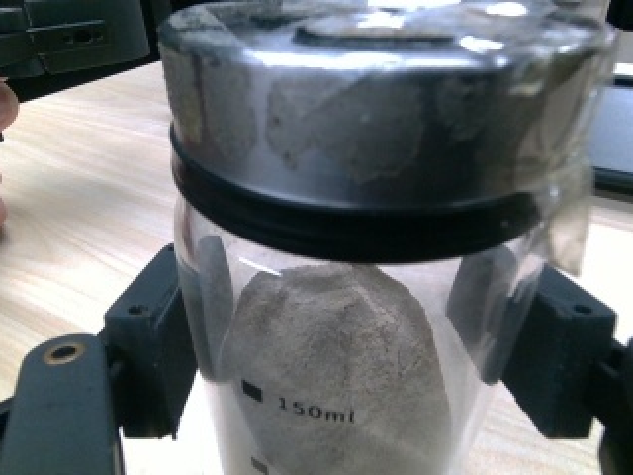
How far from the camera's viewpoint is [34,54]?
0.13 meters

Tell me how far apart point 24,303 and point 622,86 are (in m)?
0.42

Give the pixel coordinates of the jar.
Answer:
[359,297]

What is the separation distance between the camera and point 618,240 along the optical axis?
19.6 cm

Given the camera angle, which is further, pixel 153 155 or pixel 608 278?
pixel 153 155

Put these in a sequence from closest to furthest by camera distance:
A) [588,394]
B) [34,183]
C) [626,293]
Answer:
[588,394] < [626,293] < [34,183]

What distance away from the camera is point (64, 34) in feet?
0.45

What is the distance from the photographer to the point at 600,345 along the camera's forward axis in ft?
0.23

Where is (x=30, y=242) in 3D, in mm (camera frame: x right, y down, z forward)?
(-129, 2, 189)

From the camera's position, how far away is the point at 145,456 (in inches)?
4.46

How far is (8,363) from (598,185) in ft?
0.90

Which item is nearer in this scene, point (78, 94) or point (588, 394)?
point (588, 394)

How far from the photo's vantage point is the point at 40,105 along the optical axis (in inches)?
13.22

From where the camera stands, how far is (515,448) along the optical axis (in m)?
0.12

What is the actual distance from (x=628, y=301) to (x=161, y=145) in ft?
0.85

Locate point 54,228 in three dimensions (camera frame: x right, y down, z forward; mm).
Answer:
(-124, -4, 198)

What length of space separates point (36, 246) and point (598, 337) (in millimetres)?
206

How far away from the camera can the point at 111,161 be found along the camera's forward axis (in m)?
0.26
